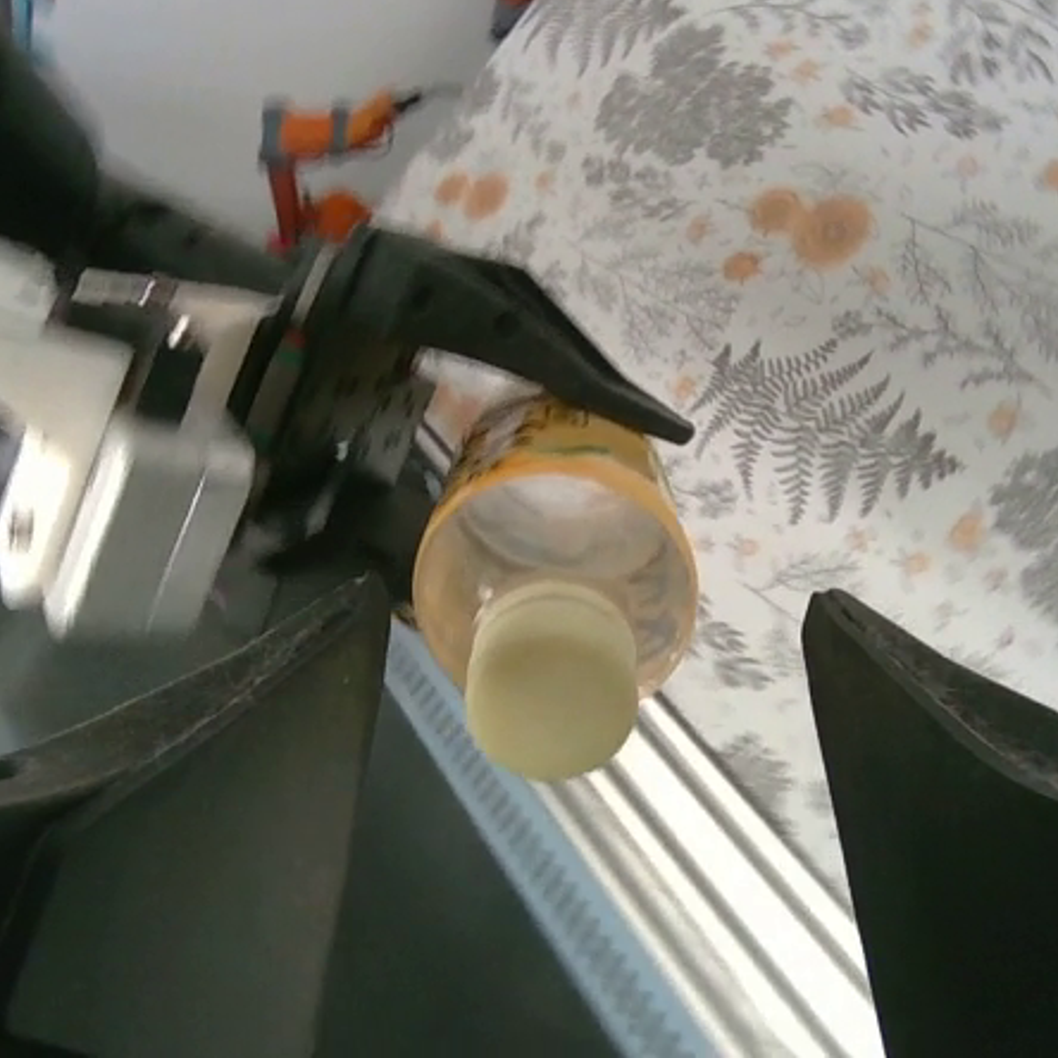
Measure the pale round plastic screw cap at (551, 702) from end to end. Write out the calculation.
True size ≈ 3.4 cm
Edges: (551, 582), (551, 780)
Size in pixels = 780 - 582 = 198 px
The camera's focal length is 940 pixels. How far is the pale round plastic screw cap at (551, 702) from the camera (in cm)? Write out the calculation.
Distance = focal length * true size / size in pixels = 940 * 3.4 / 198 = 16.1 cm
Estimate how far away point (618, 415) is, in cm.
26.5
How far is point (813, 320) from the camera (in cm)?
52.3
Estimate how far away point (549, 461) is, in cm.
19.5
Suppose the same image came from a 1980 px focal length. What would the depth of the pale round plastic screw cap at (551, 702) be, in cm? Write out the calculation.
Distance = focal length * true size / size in pixels = 1980 * 3.4 / 198 = 34.0 cm
